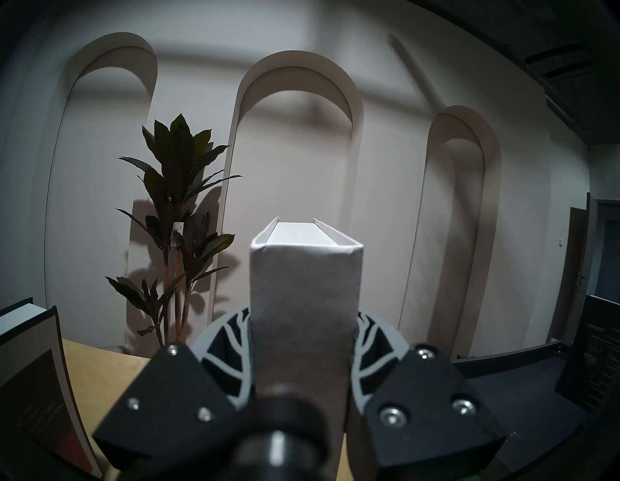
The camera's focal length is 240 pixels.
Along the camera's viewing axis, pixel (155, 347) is 52.1 in out.
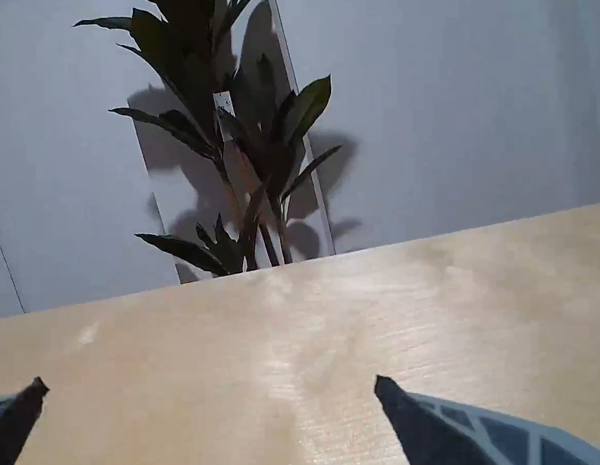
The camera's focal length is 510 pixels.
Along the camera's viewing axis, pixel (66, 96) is 66.5 in out.
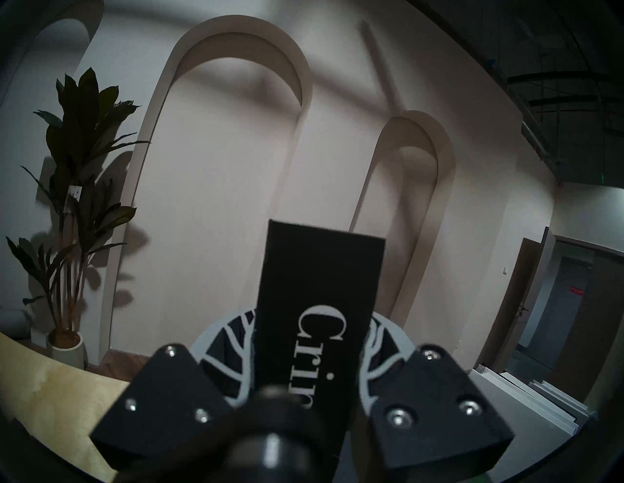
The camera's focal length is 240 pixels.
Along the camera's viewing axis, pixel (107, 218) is 41.0 in out.
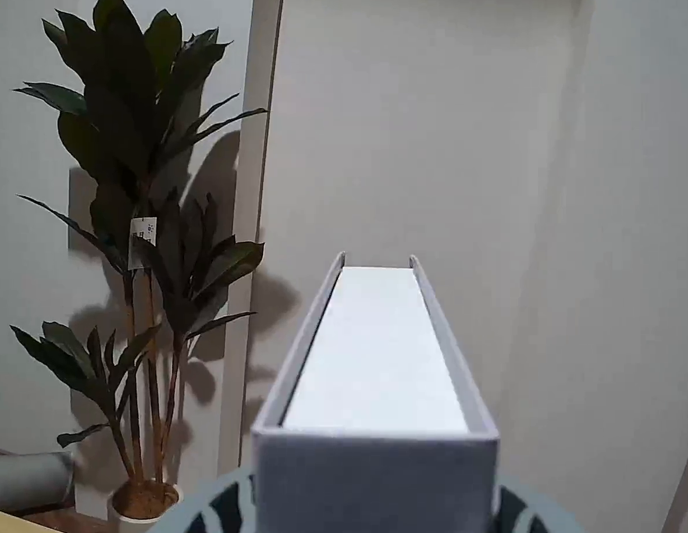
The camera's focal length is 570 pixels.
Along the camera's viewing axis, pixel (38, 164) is 69.6 in out.
